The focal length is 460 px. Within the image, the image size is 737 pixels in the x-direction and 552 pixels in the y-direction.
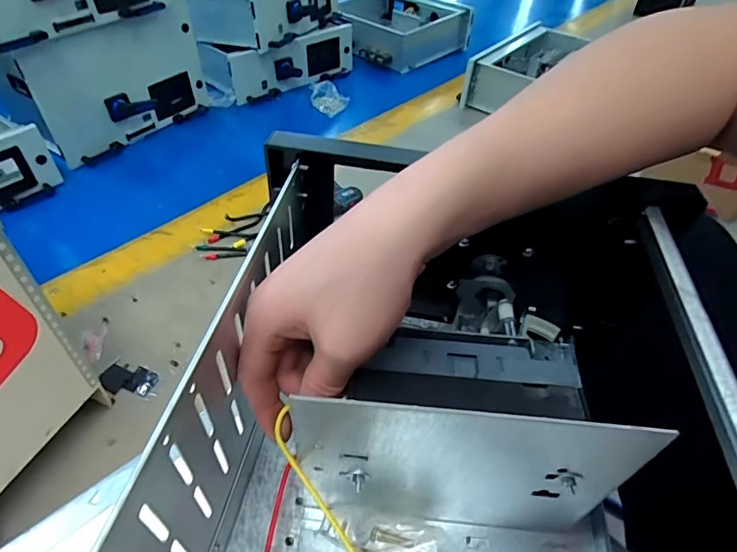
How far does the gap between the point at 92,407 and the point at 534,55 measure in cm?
190.5

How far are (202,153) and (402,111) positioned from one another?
0.81 meters

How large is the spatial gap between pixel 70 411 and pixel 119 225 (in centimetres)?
98.1

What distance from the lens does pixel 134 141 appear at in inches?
61.71

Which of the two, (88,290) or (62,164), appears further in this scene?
(62,164)

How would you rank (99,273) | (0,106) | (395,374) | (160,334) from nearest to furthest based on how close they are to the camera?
(395,374)
(160,334)
(99,273)
(0,106)

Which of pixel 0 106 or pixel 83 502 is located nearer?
pixel 83 502

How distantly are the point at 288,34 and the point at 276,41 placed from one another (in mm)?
80

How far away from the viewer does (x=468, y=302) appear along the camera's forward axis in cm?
37.8

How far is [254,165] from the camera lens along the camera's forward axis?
197.5 centimetres

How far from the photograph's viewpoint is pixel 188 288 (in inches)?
42.63

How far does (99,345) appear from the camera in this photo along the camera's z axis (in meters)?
0.97

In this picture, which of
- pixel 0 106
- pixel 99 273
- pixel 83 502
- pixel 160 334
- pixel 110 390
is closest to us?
pixel 83 502

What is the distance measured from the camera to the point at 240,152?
6.285 feet

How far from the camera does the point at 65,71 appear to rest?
130.9cm

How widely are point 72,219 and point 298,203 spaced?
4.650ft

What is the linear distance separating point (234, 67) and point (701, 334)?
1.77 meters

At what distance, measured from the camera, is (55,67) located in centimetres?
128.3

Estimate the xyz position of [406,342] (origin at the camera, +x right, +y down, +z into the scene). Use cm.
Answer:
(2.2, 4.0, 28.4)

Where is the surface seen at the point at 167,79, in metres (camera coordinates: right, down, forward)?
(-0.729, -0.712, 1.600)

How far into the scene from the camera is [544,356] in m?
0.43

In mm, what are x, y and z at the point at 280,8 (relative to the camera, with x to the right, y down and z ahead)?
(-342, -1034, 1718)

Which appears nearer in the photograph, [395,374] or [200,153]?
[395,374]
